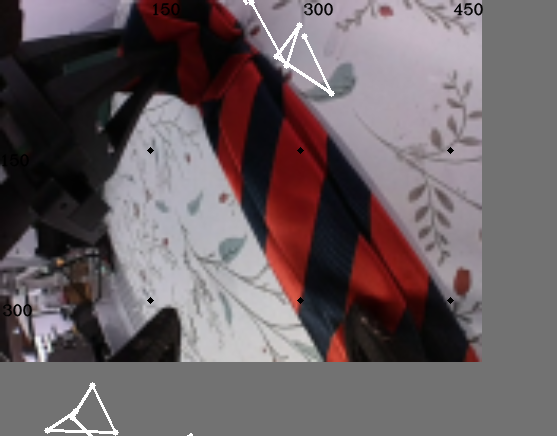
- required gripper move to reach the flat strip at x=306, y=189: 0.7 inches right, 1.5 inches up, 1.3 inches forward
